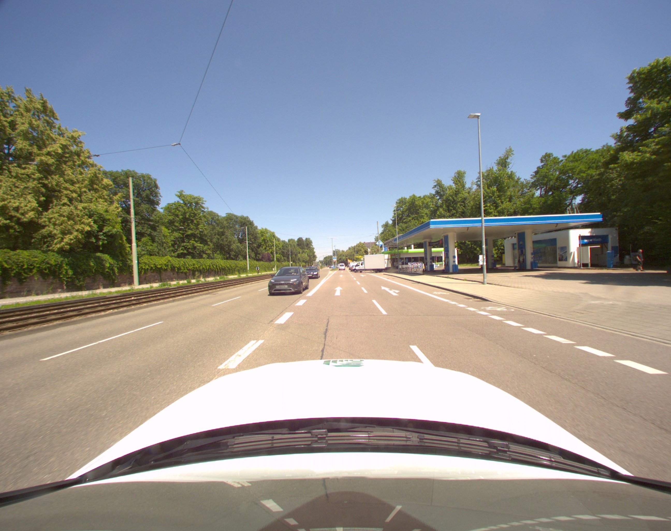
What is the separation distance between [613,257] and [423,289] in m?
30.2

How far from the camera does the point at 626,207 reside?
88.6 ft

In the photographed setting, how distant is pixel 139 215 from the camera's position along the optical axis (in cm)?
3598

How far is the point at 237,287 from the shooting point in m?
20.0

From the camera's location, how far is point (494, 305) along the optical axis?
9.32 meters

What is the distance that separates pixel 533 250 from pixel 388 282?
785 inches

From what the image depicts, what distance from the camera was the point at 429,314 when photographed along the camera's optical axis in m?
7.47

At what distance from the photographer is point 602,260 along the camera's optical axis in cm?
3054

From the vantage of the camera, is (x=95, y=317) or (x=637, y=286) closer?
(x=95, y=317)

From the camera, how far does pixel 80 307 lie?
12.1m

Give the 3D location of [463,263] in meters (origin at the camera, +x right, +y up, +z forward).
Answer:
(27.21, 0.23, 55.32)

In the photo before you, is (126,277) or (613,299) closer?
(613,299)

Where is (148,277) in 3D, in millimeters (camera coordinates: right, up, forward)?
(-20835, -1483, 27287)

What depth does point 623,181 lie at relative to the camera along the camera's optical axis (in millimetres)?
14730

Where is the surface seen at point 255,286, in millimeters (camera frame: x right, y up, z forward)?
(-6987, -1804, 20607)

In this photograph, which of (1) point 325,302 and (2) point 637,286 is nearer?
(1) point 325,302

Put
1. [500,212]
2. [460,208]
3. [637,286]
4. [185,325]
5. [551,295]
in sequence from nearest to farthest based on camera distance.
[185,325] → [551,295] → [637,286] → [500,212] → [460,208]

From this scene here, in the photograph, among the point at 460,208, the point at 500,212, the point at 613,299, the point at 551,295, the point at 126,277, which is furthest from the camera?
the point at 460,208

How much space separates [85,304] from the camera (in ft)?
41.5

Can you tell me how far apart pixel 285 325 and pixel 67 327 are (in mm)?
6641

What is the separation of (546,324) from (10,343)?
12709mm

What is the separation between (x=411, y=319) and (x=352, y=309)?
2.18 metres

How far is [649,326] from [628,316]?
3.17 feet
